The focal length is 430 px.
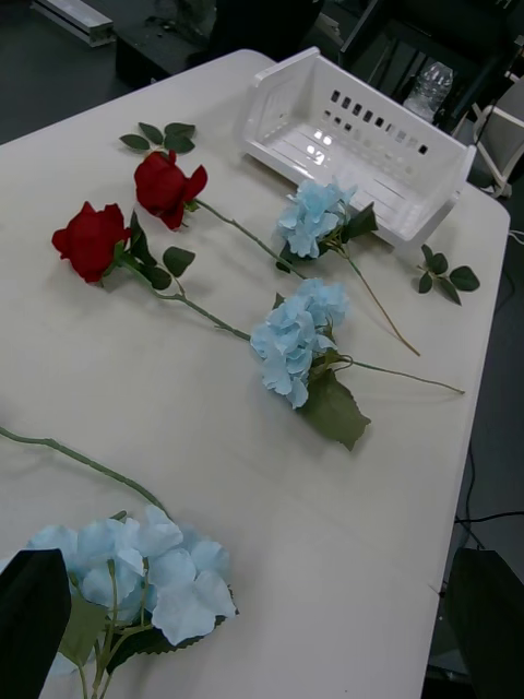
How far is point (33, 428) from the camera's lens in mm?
384

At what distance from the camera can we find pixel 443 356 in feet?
2.029

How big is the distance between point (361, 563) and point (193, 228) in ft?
1.508

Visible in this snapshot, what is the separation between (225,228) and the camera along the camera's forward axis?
61.8cm

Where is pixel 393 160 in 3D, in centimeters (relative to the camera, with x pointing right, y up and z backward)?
(26.7, 37.8, -84.7)

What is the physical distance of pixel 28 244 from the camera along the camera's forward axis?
1.619ft

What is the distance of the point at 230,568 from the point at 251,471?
91 mm

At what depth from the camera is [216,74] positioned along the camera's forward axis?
878 mm

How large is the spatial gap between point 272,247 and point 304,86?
16.01 inches

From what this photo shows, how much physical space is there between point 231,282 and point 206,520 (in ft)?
0.987

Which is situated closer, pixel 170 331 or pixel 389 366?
pixel 170 331

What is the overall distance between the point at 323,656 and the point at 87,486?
248mm

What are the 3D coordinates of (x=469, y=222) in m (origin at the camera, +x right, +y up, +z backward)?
(0.432, 0.263, -0.874)

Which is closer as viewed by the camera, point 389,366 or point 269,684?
point 269,684

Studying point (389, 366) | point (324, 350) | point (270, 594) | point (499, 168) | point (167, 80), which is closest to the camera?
point (270, 594)

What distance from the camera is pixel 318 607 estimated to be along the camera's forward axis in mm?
378

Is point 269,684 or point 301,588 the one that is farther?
point 301,588

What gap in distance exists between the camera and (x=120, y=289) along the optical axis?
1.637ft

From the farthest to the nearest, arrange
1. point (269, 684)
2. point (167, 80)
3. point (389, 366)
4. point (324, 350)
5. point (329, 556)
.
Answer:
point (167, 80), point (389, 366), point (324, 350), point (329, 556), point (269, 684)

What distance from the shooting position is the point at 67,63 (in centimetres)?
207.5

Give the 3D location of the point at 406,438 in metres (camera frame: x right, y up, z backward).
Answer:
(0.177, -0.107, -0.514)

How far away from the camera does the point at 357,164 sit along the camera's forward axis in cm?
83.3

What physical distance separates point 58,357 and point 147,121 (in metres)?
0.475
